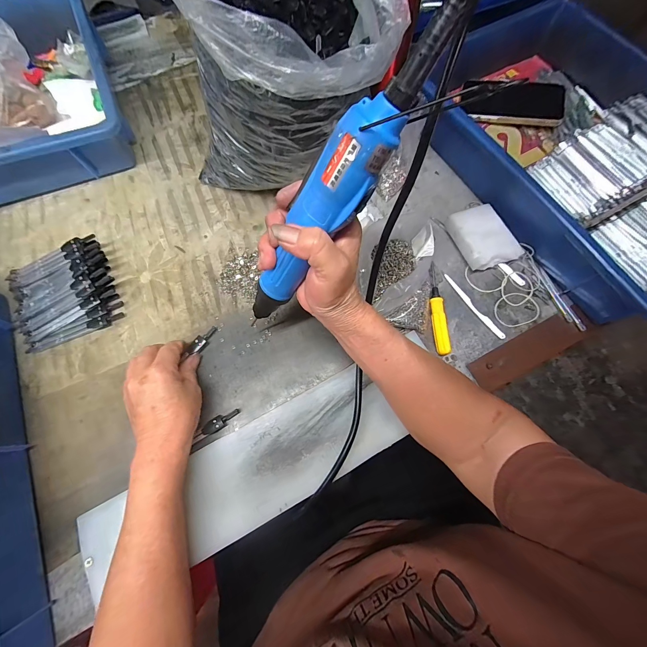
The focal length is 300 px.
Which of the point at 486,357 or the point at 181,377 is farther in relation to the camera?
the point at 486,357

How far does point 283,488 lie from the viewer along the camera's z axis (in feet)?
0.99

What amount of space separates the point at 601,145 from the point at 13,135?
69.6 cm

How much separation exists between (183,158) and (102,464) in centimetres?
41.6

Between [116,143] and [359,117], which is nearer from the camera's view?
[359,117]

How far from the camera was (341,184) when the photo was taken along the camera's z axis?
7.05 inches

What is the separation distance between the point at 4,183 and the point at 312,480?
52.4 cm

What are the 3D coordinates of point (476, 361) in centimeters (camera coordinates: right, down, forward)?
(17.7, 4.5, 34.4)

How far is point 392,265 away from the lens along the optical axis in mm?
377

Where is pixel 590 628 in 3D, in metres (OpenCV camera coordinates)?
(0.132, 0.151, 0.147)

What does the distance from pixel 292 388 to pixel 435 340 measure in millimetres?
177

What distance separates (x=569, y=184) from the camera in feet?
1.21

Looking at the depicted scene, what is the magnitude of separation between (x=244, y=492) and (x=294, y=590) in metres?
0.14

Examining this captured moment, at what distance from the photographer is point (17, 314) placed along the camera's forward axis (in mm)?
352

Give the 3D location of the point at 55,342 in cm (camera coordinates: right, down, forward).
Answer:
(-32.1, 2.3, 35.5)

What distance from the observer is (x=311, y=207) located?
0.652 feet

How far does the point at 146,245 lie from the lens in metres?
0.40

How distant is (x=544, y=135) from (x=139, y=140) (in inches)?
23.50

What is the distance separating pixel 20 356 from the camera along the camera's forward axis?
35.3cm

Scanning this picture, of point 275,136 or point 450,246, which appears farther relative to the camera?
point 450,246

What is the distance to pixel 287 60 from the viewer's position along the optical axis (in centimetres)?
23.5

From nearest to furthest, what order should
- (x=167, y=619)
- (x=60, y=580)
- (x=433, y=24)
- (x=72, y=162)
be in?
(x=433, y=24)
(x=167, y=619)
(x=60, y=580)
(x=72, y=162)

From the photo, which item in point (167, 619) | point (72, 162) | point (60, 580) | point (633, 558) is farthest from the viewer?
point (72, 162)
